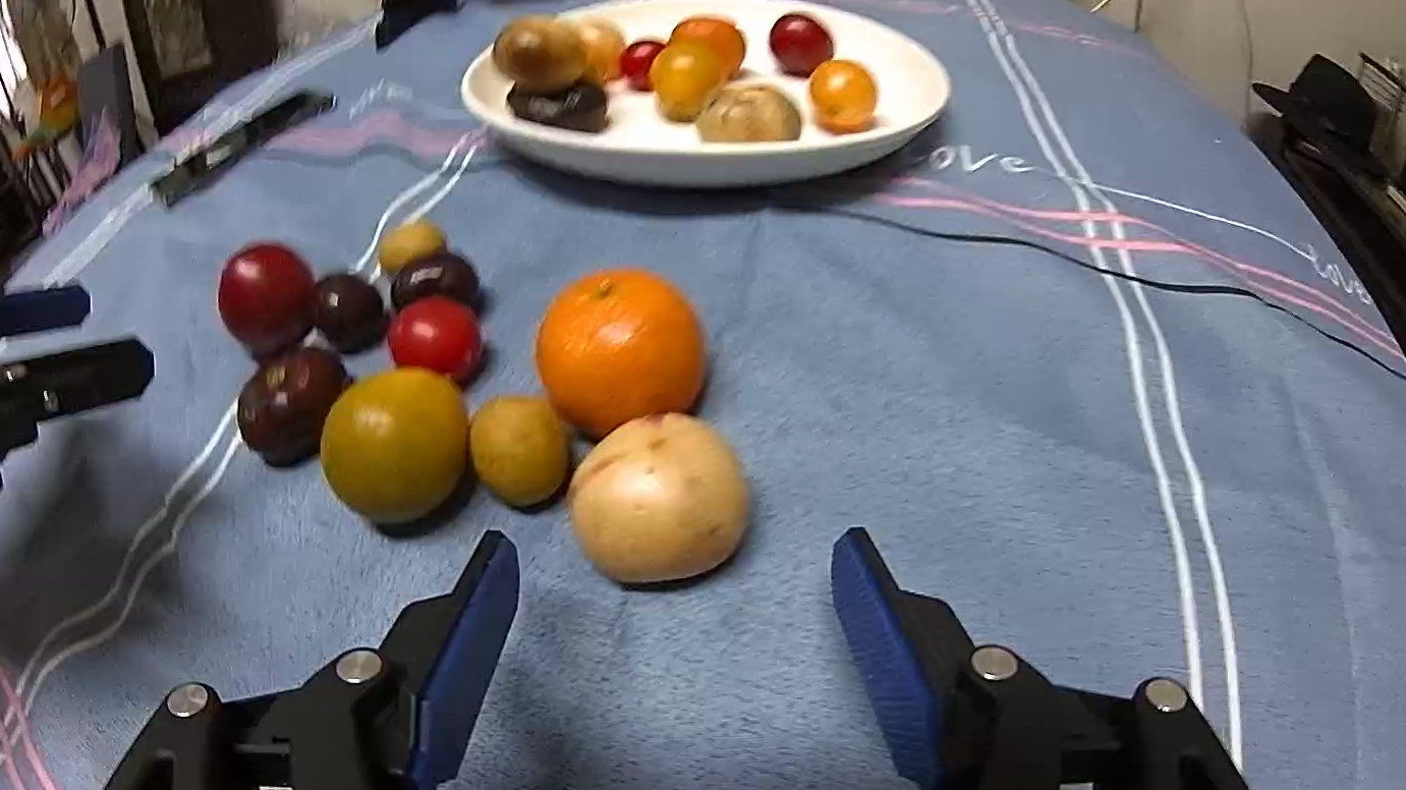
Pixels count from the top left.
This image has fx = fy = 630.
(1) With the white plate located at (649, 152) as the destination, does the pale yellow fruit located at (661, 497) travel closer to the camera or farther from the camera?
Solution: farther
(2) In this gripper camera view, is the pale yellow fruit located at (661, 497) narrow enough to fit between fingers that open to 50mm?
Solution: Yes.
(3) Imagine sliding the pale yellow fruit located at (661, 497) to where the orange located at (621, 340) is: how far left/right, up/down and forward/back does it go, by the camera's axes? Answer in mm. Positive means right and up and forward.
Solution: (-10, +34, +23)
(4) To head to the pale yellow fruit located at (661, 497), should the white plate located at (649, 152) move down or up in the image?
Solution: down
